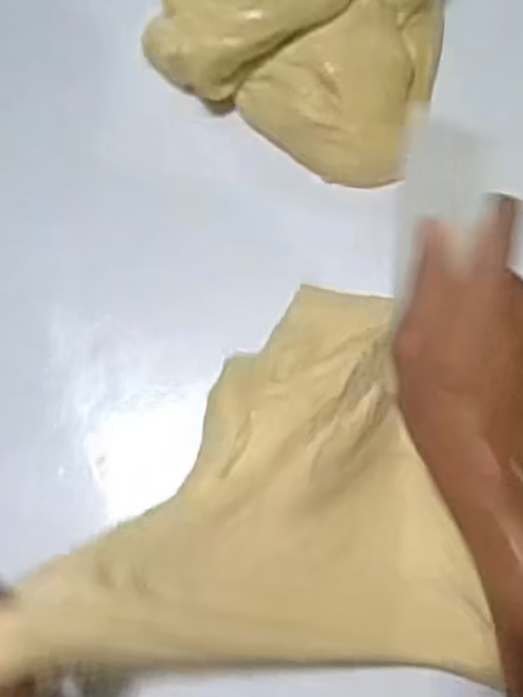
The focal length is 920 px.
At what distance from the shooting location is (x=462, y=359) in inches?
16.43

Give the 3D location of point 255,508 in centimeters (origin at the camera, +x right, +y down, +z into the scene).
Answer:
(-0.3, 9.2, 52.1)

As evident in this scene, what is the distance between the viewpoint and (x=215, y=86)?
63.2cm

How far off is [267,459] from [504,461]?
160mm

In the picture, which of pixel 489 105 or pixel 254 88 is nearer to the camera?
pixel 254 88

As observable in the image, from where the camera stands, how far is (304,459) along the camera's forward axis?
21.00 inches

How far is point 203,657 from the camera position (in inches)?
19.42

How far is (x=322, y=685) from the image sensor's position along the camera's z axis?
59.4 cm

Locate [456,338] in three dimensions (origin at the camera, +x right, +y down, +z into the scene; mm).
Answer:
(90, -4, 421)

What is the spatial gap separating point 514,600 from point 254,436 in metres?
0.19

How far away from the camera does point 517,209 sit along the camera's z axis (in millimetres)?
425

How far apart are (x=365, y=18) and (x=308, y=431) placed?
0.912ft

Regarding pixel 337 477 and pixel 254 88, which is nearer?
pixel 337 477

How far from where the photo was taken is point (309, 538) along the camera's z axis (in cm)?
52.7

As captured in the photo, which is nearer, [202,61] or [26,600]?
[26,600]

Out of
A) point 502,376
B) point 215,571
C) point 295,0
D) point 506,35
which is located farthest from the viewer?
point 506,35

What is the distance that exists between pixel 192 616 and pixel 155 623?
2.1 centimetres

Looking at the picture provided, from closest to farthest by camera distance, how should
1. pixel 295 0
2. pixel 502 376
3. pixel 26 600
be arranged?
pixel 502 376 < pixel 26 600 < pixel 295 0

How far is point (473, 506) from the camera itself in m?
0.41

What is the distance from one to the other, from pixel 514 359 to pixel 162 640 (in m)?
0.24

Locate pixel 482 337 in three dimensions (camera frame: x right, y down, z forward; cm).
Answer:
(10.1, -0.5, 41.7)

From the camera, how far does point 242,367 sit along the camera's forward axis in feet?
1.83

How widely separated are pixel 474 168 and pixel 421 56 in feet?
0.38
